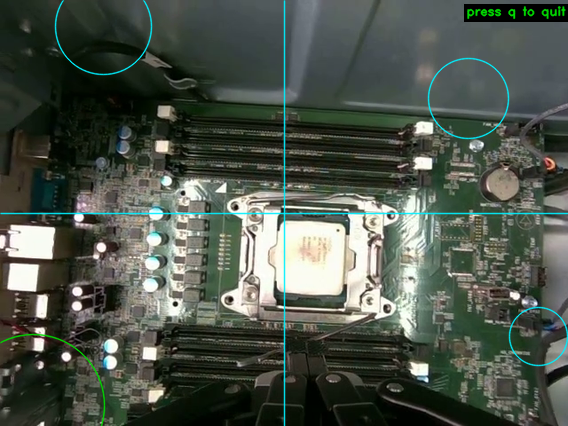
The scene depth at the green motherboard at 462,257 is 21.2 cm.
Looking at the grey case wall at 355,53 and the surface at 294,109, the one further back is the surface at 294,109.
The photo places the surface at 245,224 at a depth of 20.6 cm.
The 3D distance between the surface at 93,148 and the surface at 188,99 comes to 6.4 cm.
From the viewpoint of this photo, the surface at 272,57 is 16.7 cm away.
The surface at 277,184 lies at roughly 21.2 cm from the camera.
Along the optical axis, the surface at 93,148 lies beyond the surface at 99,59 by 4.5 cm.
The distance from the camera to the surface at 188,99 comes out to 21.3 cm.
